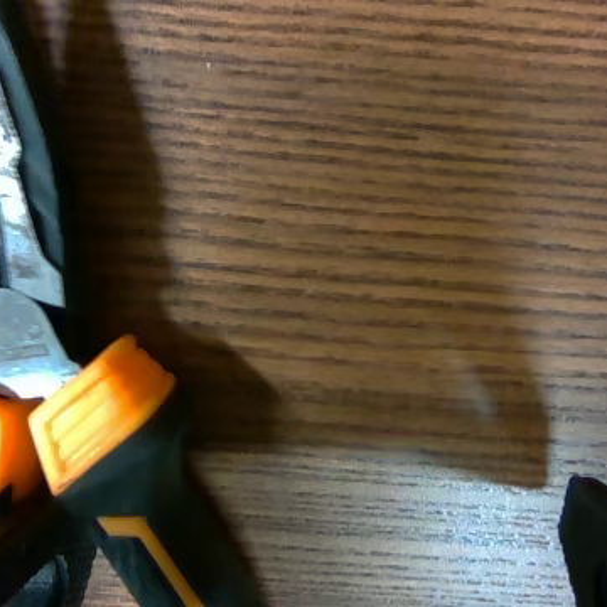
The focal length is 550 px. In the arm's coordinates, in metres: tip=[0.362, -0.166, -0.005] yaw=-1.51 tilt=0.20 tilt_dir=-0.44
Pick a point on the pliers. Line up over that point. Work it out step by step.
Pliers: at (22, 429)
Where the gripper would land: (325, 473)
Error right in the picture ≈ -0.046 m
Error up in the picture ≈ 0.018 m
Picture right, in the arm's axes = (cos(yaw), sin(yaw)) = (cos(-1.51), sin(-1.51)) = (0.061, -0.998)
Picture up, in the arm's axes = (-sin(yaw), cos(yaw)) = (0.998, 0.061)
Move = error right × picture right + error up × picture up = -0.046 × (0.061, -0.998) + 0.018 × (0.998, 0.061) = (0.015, 0.047) m
Target = tip + move = (0.362, -0.166) + (0.015, 0.047) = (0.377, -0.119) m
Distance to move = √(0.015² + 0.047²) = 0.049 m
Already lined up (within 0.02 m)? 0.049 ≥ 0.02, so no
